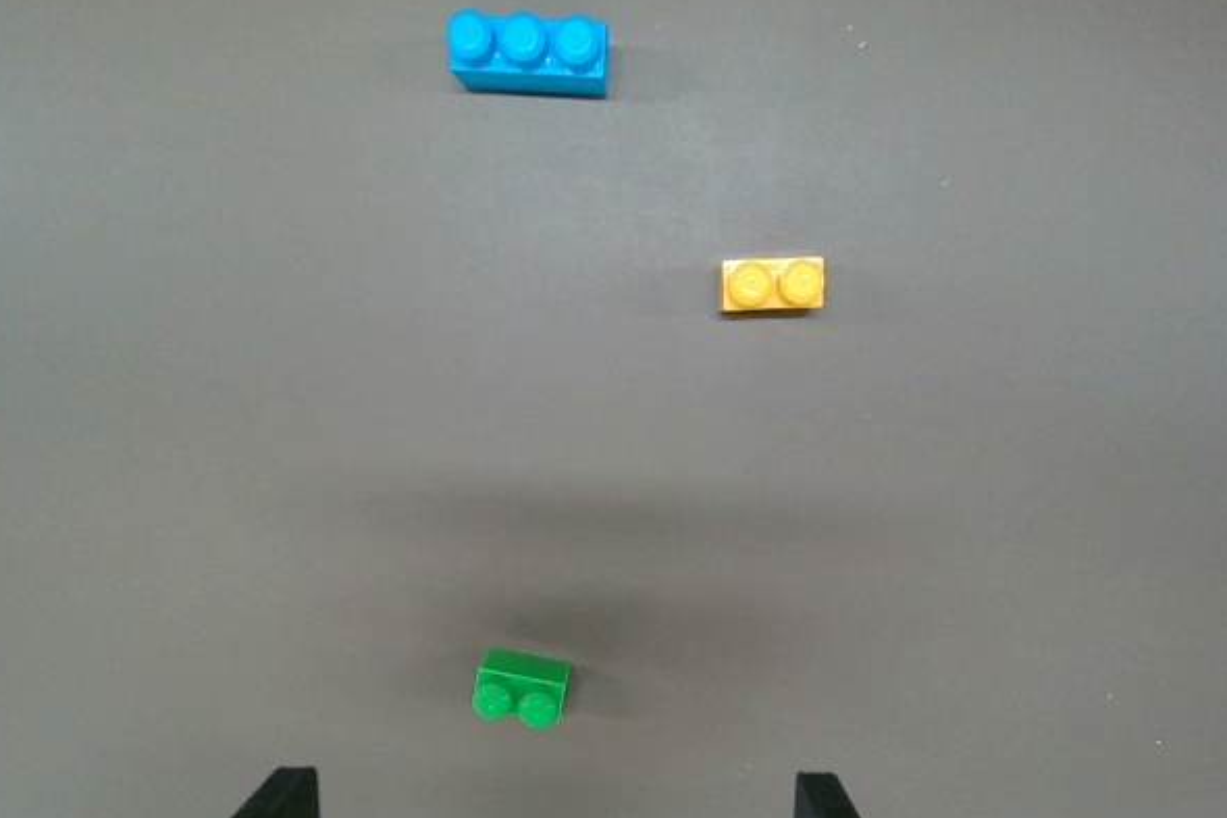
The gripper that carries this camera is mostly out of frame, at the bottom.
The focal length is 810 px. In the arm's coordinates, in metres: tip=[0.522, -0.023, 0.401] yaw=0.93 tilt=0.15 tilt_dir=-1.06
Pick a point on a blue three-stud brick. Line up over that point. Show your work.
Blue three-stud brick: pixel (531, 50)
Going straight down, the gripper lands at: (633, 440)
Gap right in the picture ≈ -0.054 m
Gap up in the picture ≈ 0.238 m
Picture right, in the arm's axes = (cos(yaw), sin(yaw)) = (cos(0.93), sin(0.93)) = (0.598, 0.802)
Picture up, in the arm's axes = (-sin(yaw), cos(yaw)) = (-0.802, 0.598)
Move = gap right · picture right + gap up · picture up = -0.054 · (0.598, 0.802) + 0.238 · (-0.802, 0.598) = (-0.223, 0.099) m
Goal = tip + move = (0.522, -0.023) + (-0.223, 0.099) = (0.299, 0.076) m
Distance to move = √((-0.223)² + 0.099²) = 0.244 m
Lined up to begin with (within 0.02 m)? 0.244 ≥ 0.02, so no
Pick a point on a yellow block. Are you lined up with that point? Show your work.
Yellow block: pixel (772, 286)
Going straight down, the gripper lands at: (633, 440)
Gap right in the picture ≈ 0.088 m
Gap up in the picture ≈ 0.102 m
Picture right, in the arm's axes = (cos(yaw), sin(yaw)) = (cos(0.93), sin(0.93)) = (0.598, 0.802)
Picture up, in the arm's axes = (-sin(yaw), cos(yaw)) = (-0.802, 0.598)
Move = gap right · picture right + gap up · picture up = 0.088 · (0.598, 0.802) + 0.102 · (-0.802, 0.598) = (-0.029, 0.132) m
Goal = tip + move = (0.522, -0.023) + (-0.029, 0.132) = (0.493, 0.109) m
Distance to move = √((-0.029)² + 0.132²) = 0.135 m
Lined up (within 0.02 m)? 0.135 ≥ 0.02, so no
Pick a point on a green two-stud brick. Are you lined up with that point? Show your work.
Green two-stud brick: pixel (525, 687)
Going straight down, the gripper lands at: (633, 440)
Gap right in the picture ≈ -0.076 m
Gap up in the picture ≈ -0.165 m
Picture right, in the arm's axes = (cos(yaw), sin(yaw)) = (cos(0.93), sin(0.93)) = (0.598, 0.802)
Picture up, in the arm's axes = (-sin(yaw), cos(yaw)) = (-0.802, 0.598)
Move = gap right · picture right + gap up · picture up = -0.076 · (0.598, 0.802) + (-0.165) · (-0.802, 0.598) = (0.087, -0.160) m
Goal = tip + move = (0.522, -0.023) + (0.087, -0.160) = (0.609, -0.183) m
Distance to move = √(0.087² + (-0.160)²) = 0.182 m
Lined up (within 0.02 m)? 0.182 ≥ 0.02, so no
